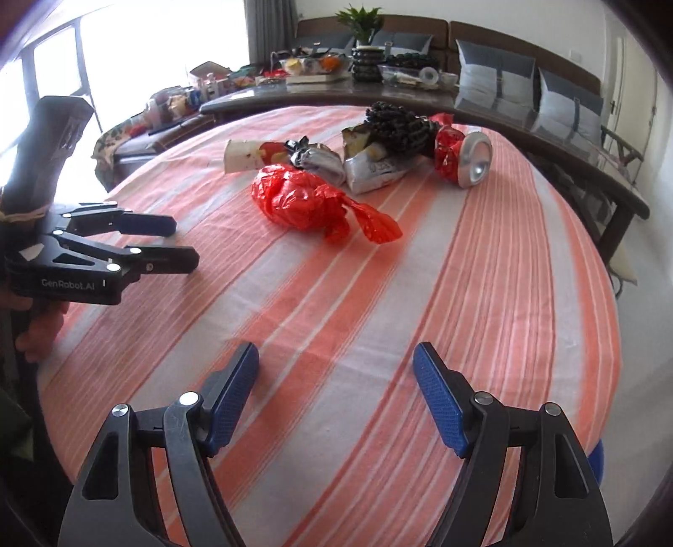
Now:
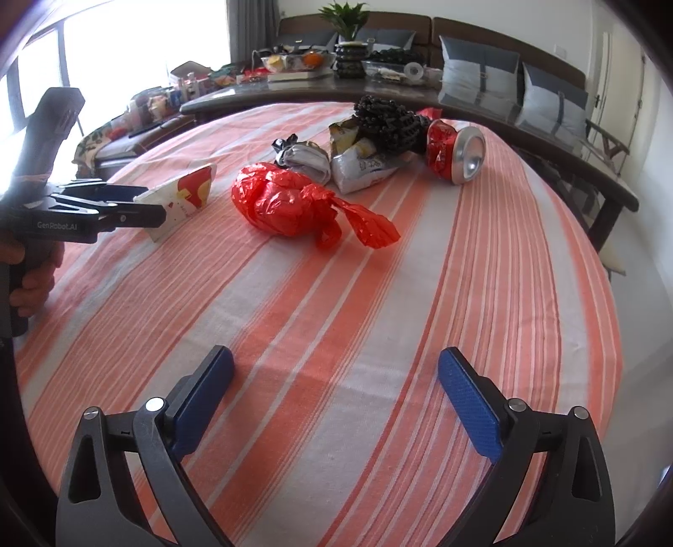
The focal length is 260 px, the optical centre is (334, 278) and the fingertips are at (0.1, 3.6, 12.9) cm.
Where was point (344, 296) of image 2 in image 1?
[349, 286]
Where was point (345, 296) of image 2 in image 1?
[350, 285]
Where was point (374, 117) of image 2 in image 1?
[384, 122]
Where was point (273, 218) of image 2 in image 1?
[288, 212]
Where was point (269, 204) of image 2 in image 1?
[285, 199]
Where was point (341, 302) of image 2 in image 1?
[346, 291]
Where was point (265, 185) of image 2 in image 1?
[283, 183]
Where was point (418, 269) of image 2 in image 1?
[420, 264]
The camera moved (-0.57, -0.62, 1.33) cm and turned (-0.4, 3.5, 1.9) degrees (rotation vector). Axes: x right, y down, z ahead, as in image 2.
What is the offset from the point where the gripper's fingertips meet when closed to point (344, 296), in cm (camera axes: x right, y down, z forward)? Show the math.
In image 1: (349, 286)
Lens distortion: small
With the camera's turn undone = (349, 286) rotated by (0.4, -3.5, -1.9) degrees = (333, 284)
Disparity in y = 284 − 296 = -12 px
Pixels from centre = 284 − 278 = 6 px
Depth = (focal length × move down − pixels from centre × move ahead) / disparity = (260 × (-0.62) − 6 × 1.33) / (-12) = (-161.2 − 7.98) / (-12) = -169.18 / (-12) = 14.1 cm
Right of the camera = (x − centre x) × depth / focal length = (344 − 334) × 14.1 / 260 = 0.5 cm
Down from the camera = (y − centre y) × depth / focal length = (296 − 278) × 14.1 / 260 = 1.0 cm
Offset = (right, down, depth) − fingertips = (0.5, 1.0, 14.1) − (0.1, 3.6, 12.9) = (0.4, -2.6, 1.2) cm
Between the fingers? no
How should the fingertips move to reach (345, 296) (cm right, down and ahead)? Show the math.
In image 1: (350, 285)
Lens distortion: small
With the camera's turn undone = (350, 285) rotated by (0.4, -3.5, -1.9) degrees = (334, 283)
Disparity in y = 283 − 296 = -13 px
Pixels from centre = 283 − 278 = 5 px
Depth = (focal length × move down − pixels from centre × move ahead) / disparity = (260 × (-0.62) − 5 × 1.33) / (-13) = (-161.2 − 6.65) / (-13) = -167.85 / (-13) = 12.9 cm
Right of the camera = (x − centre x) × depth / focal length = (345 − 334) × 12.9 / 260 = 0.5 cm
Down from the camera = (y − centre y) × depth / focal length = (296 − 278) × 12.9 / 260 = 0.9 cm
Offset = (right, down, depth) − fingertips = (0.5, 0.9, 12.9) − (0.1, 3.6, 12.9) = (0.4, -2.7, 0.0) cm
Between the fingers? no
